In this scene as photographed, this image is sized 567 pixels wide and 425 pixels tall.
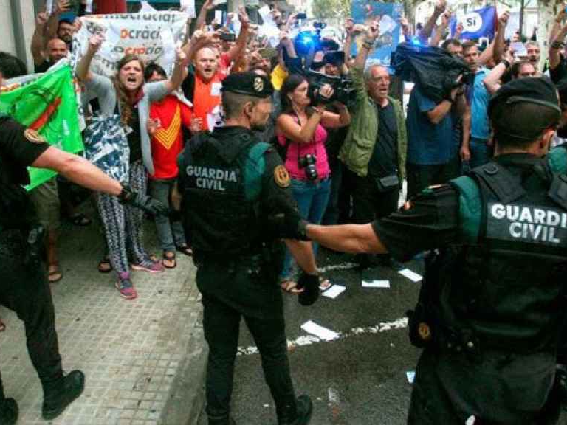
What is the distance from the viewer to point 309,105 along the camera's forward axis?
15.5ft

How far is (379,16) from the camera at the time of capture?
849cm

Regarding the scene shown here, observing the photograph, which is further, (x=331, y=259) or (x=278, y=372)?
(x=331, y=259)

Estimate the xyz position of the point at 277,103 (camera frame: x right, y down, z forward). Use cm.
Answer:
(-7, -108, 528)

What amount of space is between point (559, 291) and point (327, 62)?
4.32 meters

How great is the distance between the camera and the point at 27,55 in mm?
6749

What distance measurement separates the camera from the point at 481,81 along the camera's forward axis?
6.26 m

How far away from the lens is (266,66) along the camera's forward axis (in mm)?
6781

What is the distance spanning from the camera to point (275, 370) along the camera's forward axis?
3.13 m

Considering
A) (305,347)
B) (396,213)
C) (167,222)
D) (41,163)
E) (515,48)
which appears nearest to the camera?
(396,213)

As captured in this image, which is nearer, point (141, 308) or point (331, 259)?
point (141, 308)

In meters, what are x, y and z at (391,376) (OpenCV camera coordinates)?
(0.81, 1.23, 4.05)

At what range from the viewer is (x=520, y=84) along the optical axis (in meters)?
2.24

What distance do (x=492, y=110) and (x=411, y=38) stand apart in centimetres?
552

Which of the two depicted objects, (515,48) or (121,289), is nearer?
(121,289)

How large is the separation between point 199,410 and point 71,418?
33.3 inches

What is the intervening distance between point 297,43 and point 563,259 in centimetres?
546

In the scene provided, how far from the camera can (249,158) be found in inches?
112

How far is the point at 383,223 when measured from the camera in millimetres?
2251

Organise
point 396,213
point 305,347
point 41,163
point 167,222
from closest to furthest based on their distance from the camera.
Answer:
point 396,213
point 41,163
point 305,347
point 167,222

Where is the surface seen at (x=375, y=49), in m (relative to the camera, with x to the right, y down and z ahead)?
(1.41, -2.52, 8.30)

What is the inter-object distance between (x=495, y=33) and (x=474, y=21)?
0.52 meters
